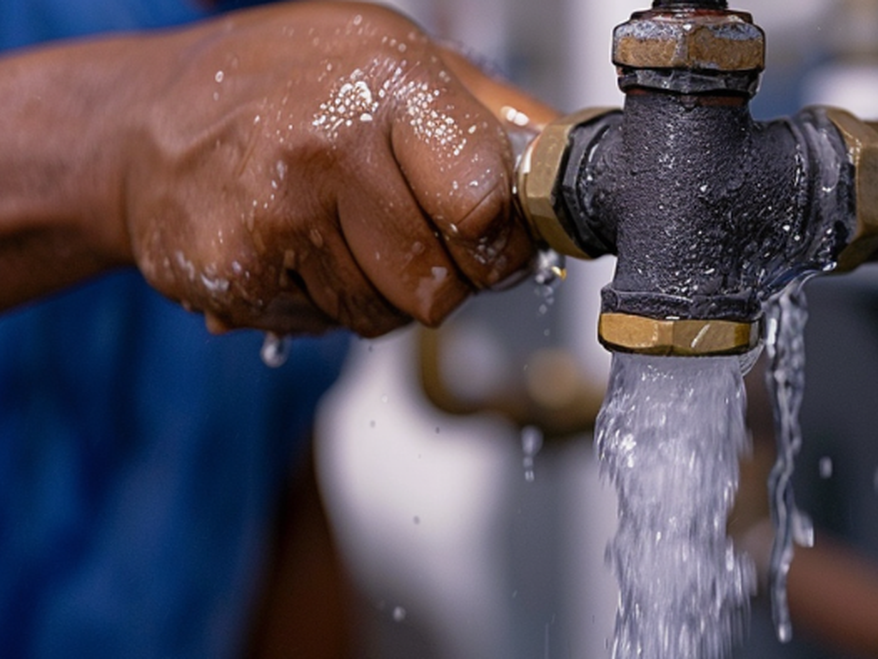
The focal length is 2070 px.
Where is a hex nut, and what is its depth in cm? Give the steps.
Position in the image: (690, 42)
Edges: (615, 39), (765, 44)
Span in pixels = √((765 − 615)² + (44 − 39)²) = 150 px
True span ≈ 5.0 cm
Depth = focal length × true span / span in pixels = 2070 × 5.0 / 150 = 69.0 cm
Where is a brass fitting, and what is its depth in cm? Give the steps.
Position in the image: (675, 336)
Edges: (598, 332), (755, 339)
Span in pixels = √((755 − 598)² + (339 − 332)²) = 157 px
True span ≈ 5.4 cm
Depth = focal length × true span / span in pixels = 2070 × 5.4 / 157 = 71.2 cm
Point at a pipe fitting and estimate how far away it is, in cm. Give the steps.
Position in the image: (548, 182)
Edges: (548, 246), (560, 117)
Span in pixels = √((560 − 548)² + (246 − 117)²) = 130 px
True span ≈ 4.7 cm
Depth = focal length × true span / span in pixels = 2070 × 4.7 / 130 = 74.8 cm
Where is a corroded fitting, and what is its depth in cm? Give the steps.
Position in the image: (867, 187)
Edges: (858, 119), (868, 257)
Span in pixels = √((868 − 858)² + (257 − 119)²) = 138 px
True span ≈ 5.0 cm
Depth = focal length × true span / span in pixels = 2070 × 5.0 / 138 = 75.0 cm
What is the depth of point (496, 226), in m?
0.78
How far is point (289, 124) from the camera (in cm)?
77.1
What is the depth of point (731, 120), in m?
0.71
